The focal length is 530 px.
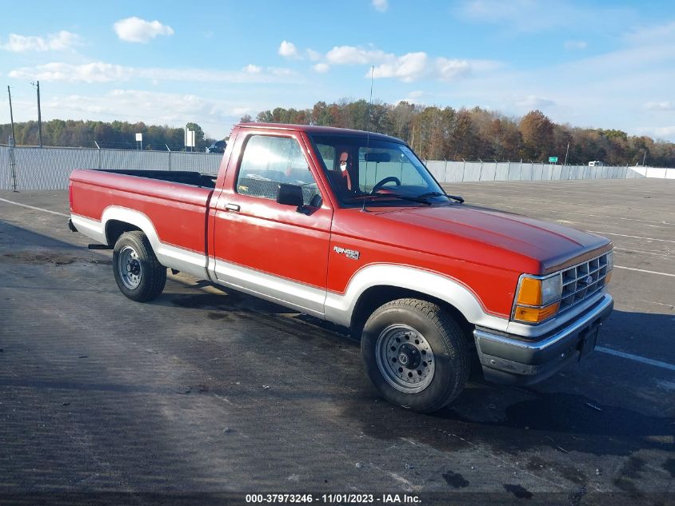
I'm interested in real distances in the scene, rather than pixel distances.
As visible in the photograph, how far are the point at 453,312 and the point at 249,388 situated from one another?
172cm

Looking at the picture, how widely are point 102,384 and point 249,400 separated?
3.88 ft

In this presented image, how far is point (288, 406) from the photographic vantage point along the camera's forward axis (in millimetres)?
3957

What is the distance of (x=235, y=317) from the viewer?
5.91 m

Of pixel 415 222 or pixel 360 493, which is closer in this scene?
pixel 360 493

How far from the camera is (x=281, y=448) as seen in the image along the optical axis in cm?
341

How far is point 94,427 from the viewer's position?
3520mm

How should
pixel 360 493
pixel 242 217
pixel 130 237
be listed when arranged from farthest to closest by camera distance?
1. pixel 130 237
2. pixel 242 217
3. pixel 360 493

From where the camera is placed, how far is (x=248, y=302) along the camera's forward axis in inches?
256

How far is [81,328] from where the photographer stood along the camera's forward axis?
5311mm

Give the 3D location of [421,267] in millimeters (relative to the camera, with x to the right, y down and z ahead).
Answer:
(592, 102, 3731)

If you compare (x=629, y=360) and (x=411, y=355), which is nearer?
(x=411, y=355)

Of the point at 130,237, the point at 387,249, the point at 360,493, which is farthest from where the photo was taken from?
the point at 130,237

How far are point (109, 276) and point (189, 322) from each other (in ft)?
8.06

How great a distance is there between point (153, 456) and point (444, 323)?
6.82 ft

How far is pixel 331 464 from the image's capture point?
3250 mm

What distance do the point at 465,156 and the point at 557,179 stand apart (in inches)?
448

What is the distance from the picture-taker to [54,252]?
886 centimetres

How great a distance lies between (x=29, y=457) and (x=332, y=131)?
11.3 ft

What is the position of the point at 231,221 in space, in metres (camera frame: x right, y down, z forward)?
(-0.99, -0.30, 4.90)

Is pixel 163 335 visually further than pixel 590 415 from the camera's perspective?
Yes

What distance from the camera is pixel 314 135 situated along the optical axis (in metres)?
4.68

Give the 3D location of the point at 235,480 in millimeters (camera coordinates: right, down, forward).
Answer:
(-590, 1314, 3048)
